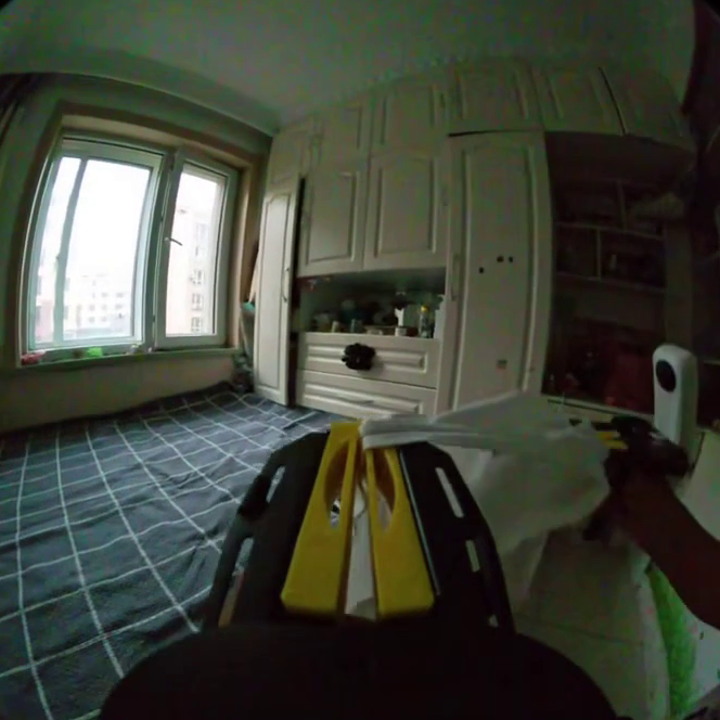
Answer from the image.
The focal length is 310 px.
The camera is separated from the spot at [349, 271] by 7.7 ft.
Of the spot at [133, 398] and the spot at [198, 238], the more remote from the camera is the spot at [198, 238].
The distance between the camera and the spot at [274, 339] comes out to 8.7 ft.
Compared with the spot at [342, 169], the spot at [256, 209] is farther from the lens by 1.9 ft.
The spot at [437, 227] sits 6.5 ft from the camera.
